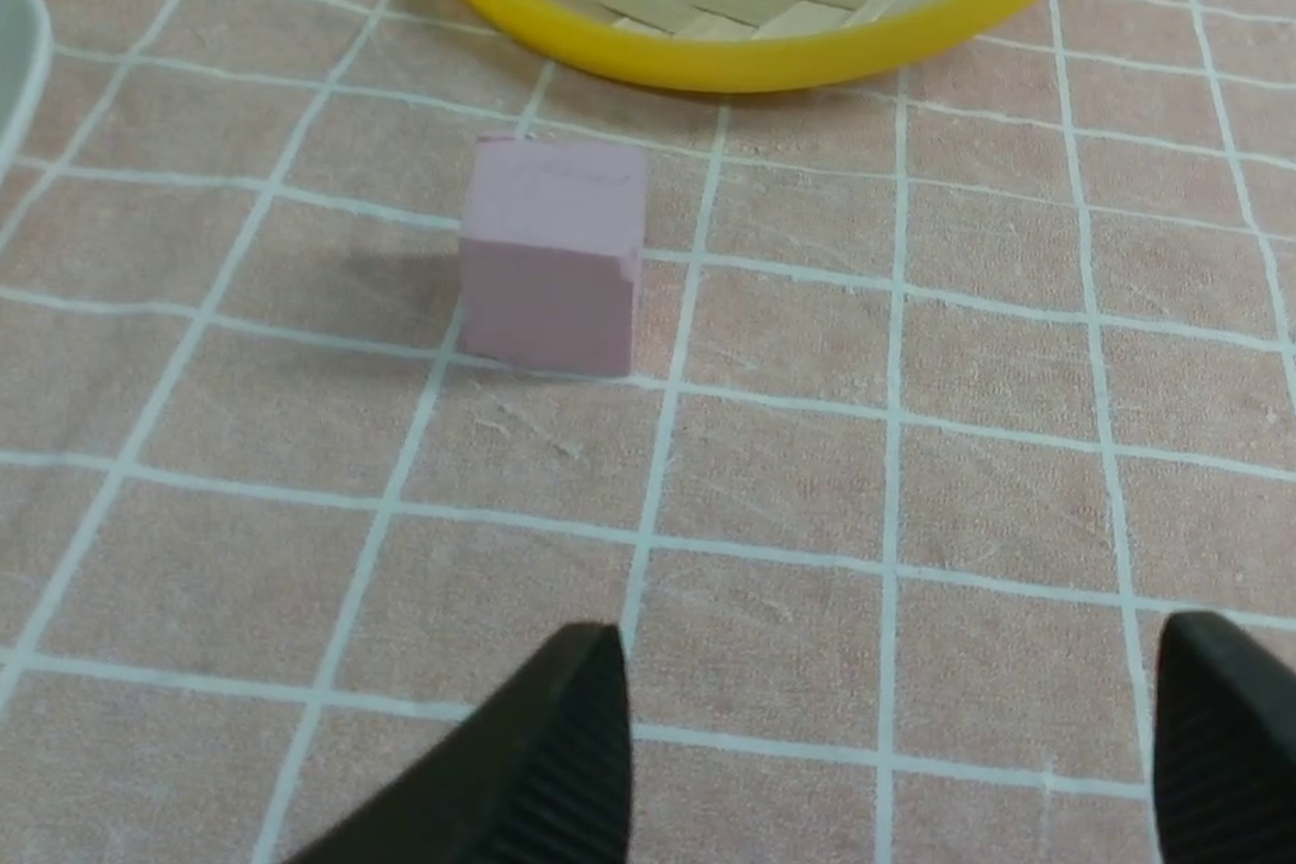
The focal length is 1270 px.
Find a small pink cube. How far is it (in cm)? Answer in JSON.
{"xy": [552, 209], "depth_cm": 25.3}
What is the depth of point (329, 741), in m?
0.210
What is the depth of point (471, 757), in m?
0.090
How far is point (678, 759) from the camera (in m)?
0.217
